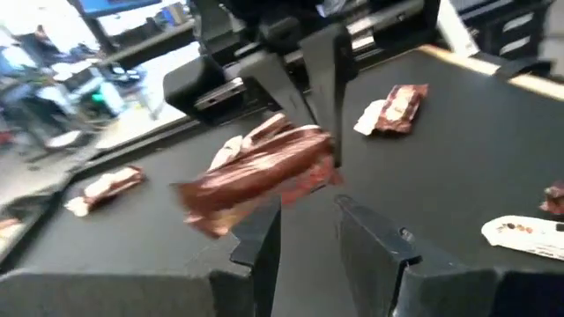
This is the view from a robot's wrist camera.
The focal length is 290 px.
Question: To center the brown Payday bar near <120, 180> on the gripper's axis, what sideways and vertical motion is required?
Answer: 0.271 metres left, 0.127 metres down.

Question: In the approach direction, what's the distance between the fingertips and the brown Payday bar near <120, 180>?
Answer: Around 0.314 metres.

